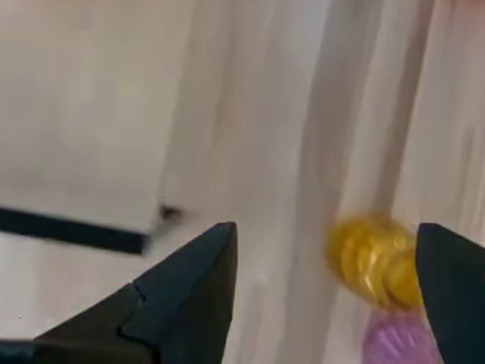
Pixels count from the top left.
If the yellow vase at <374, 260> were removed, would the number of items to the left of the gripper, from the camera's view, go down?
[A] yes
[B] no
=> [B] no
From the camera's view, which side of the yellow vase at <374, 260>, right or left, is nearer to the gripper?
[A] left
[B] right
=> [A] left
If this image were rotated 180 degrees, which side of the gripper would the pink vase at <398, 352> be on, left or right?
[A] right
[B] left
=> [B] left
